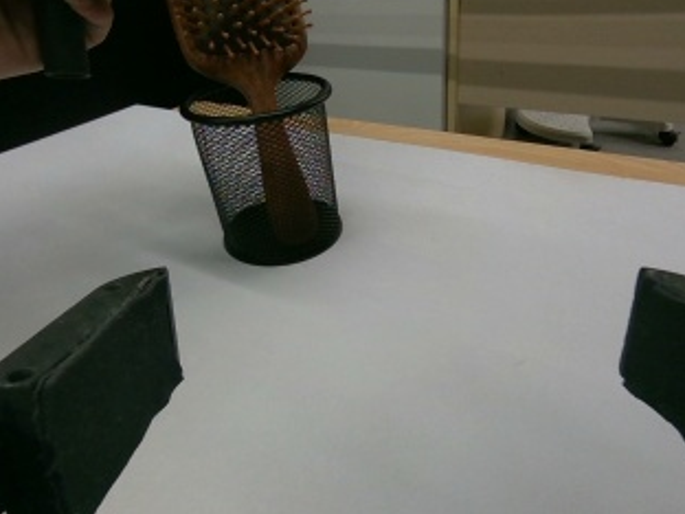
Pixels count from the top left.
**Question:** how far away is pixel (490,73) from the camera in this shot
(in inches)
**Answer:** 55.0 in

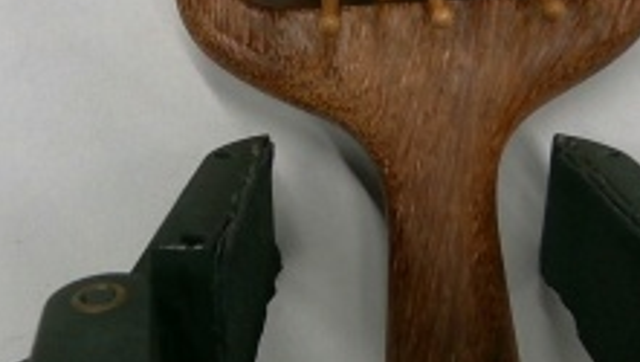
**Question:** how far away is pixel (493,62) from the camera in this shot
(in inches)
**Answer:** 3.7 in

